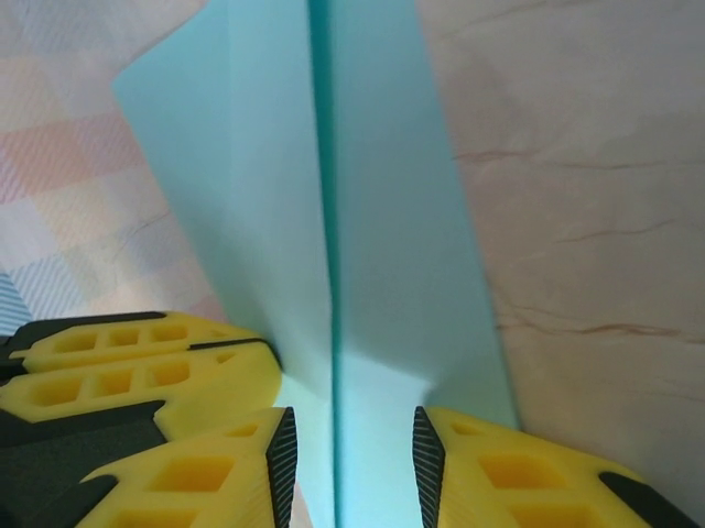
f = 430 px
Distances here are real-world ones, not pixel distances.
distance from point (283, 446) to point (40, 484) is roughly 2 inches
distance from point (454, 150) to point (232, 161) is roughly 2 inches
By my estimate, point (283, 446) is 3 inches from the camera.
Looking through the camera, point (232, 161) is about 4 inches away.
